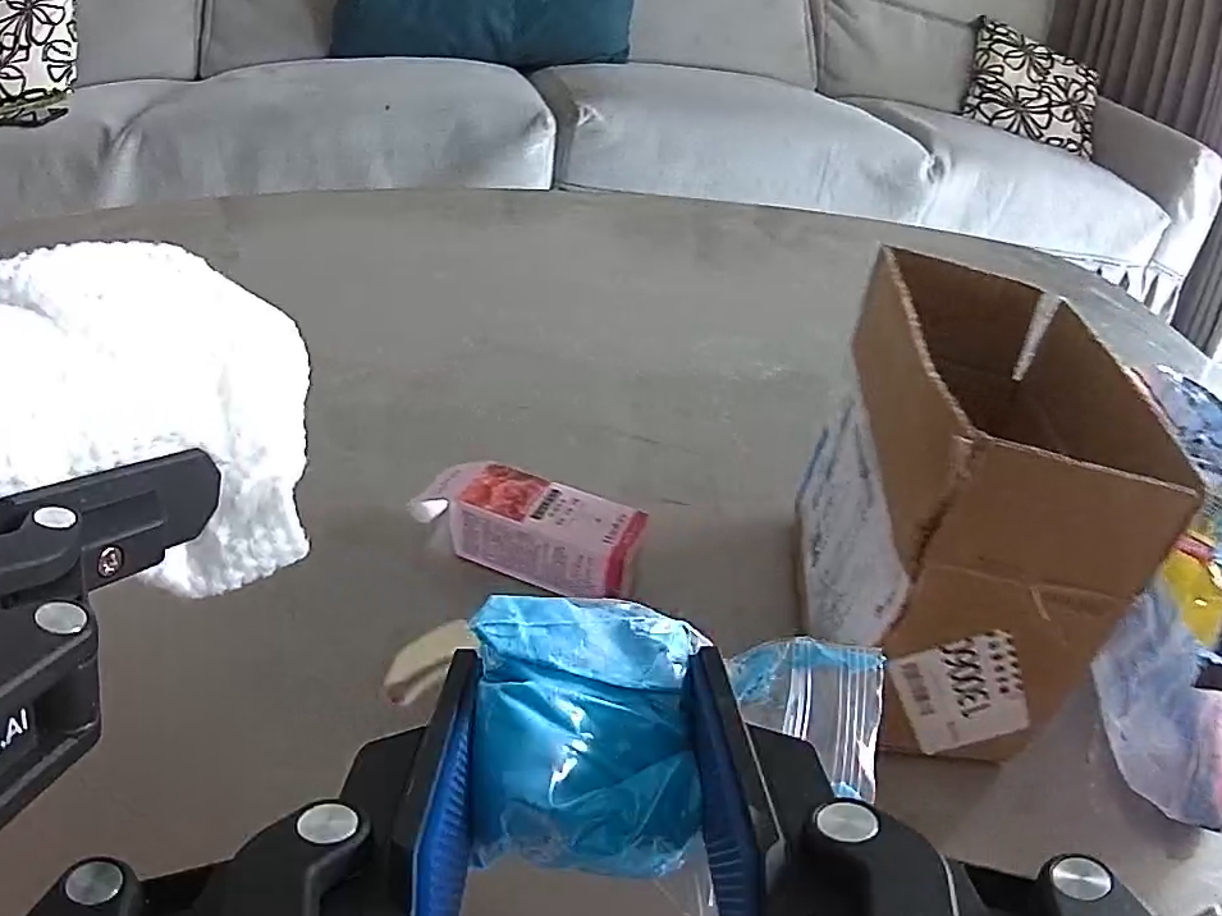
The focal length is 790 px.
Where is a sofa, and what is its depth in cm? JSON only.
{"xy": [465, 120], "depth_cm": 118.0}
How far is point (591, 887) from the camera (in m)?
0.207
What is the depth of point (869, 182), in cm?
133.6
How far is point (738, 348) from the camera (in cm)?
47.9
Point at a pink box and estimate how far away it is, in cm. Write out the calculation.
Position in the image: (548, 523)
Edges: (509, 577), (543, 478)
Size in pixels = √((543 - 509)² + (577 - 478)²) = 105 px
True size ≈ 4.0 cm
Distance from the camera = focal length · true size / size in pixels = 790 · 4.0 / 105 = 30.1 cm
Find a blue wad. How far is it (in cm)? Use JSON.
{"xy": [577, 731], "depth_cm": 10.0}
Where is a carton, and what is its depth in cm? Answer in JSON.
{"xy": [987, 463], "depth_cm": 16.9}
